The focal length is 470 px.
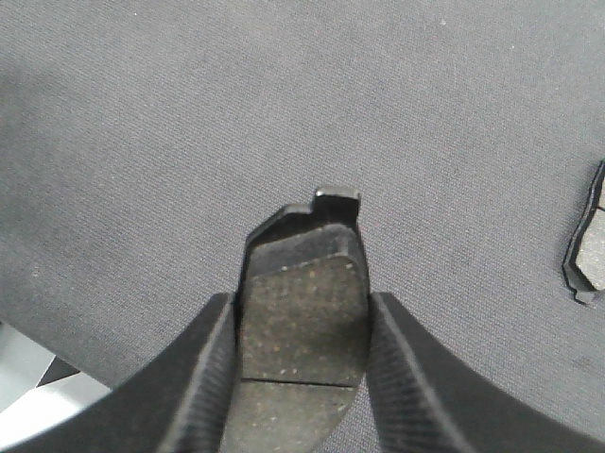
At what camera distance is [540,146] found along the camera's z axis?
13.84 inches

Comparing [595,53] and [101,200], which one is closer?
[101,200]

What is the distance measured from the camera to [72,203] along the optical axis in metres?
0.338

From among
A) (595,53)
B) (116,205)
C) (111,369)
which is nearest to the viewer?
(111,369)

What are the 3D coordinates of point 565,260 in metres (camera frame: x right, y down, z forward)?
(0.180, 0.033, 0.323)

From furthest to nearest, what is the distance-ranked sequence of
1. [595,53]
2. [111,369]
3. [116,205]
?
[595,53] > [116,205] > [111,369]

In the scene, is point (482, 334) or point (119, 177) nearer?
point (482, 334)

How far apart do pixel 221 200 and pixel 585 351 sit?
10.52 inches

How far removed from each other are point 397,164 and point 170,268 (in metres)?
0.179

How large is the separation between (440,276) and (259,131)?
16.7 centimetres

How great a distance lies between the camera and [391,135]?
35.4 centimetres

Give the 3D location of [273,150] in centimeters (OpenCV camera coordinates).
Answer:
(-2.1, -4.5, 34.9)

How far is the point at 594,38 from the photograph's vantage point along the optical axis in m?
0.379

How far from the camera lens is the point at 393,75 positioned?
367 millimetres

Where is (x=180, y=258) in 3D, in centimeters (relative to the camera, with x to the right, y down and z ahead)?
(-8.5, 3.3, 32.7)

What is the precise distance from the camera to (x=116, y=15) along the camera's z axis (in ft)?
1.237

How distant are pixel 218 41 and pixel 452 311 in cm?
26.8

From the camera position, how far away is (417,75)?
1.205 ft

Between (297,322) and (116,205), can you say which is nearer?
(297,322)

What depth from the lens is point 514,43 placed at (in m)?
0.377

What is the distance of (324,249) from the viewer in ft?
0.353

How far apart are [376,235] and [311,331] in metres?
0.225

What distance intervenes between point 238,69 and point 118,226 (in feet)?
0.490
